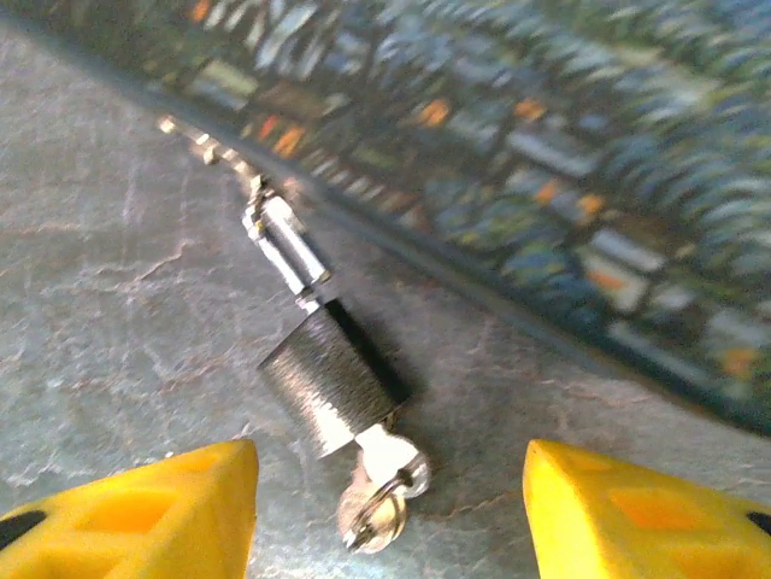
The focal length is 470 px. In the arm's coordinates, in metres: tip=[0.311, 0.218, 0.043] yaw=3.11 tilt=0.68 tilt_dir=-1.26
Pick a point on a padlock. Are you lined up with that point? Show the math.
Padlock: at (331, 380)
Going straight down, the gripper lands at: (411, 449)
Offset right in the image ≈ -0.016 m
Offset up in the image ≈ 0.015 m
Image right, in the arm's axes = (cos(yaw), sin(yaw)) = (cos(3.11), sin(3.11)) = (-1.000, 0.032)
Image up, in the arm's axes = (-sin(yaw), cos(yaw)) = (-0.032, -1.000)
Move = offset right * image right + offset up * image up = -0.016 * (-1.000, 0.032) + 0.015 * (-0.032, -1.000) = (0.016, -0.016) m
New position = tip + move = (0.311, 0.218) + (0.016, -0.016) = (0.327, 0.202) m
Distance to move = sqrt(0.016^2 + (-0.016)^2) = 0.023 m
Lined up (within 0.02 m)? 0.023 >= 0.02, so no
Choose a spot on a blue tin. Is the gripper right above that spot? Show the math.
Blue tin: at (578, 145)
Going straight down, the gripper lands at: (411, 449)
Offset right in the image ≈ 0.033 m
Offset up in the image ≈ 0.040 m
Image right, in the arm's axes = (cos(yaw), sin(yaw)) = (cos(3.11), sin(3.11)) = (-1.000, 0.032)
Image up, in the arm's axes = (-sin(yaw), cos(yaw)) = (-0.032, -1.000)
Move = offset right * image right + offset up * image up = 0.033 * (-1.000, 0.032) + 0.040 * (-0.032, -1.000) = (-0.034, -0.039) m
New position = tip + move = (0.311, 0.218) + (-0.034, -0.039) = (0.277, 0.179) m
Distance to move = sqrt((-0.034)^2 + (-0.039)^2) = 0.052 m
Lined up (within 0.02 m)? 0.052 >= 0.02, so no
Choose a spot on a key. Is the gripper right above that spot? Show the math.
Key: at (376, 497)
Going straight down, the gripper lands at: (411, 449)
Offset right in the image ≈ -0.009 m
Offset up in the image ≈ -0.012 m
Image right, in the arm's axes = (cos(yaw), sin(yaw)) = (cos(3.11), sin(3.11)) = (-1.000, 0.032)
Image up, in the arm's axes = (-sin(yaw), cos(yaw)) = (-0.032, -1.000)
Move = offset right * image right + offset up * image up = -0.009 * (-1.000, 0.032) + (-0.012) * (-0.032, -1.000) = (0.009, 0.012) m
New position = tip + move = (0.311, 0.218) + (0.009, 0.012) = (0.320, 0.230) m
Distance to move = sqrt(0.009^2 + 0.012^2) = 0.015 m
Lined up (within 0.02 m)? 0.015 < 0.02, so yes
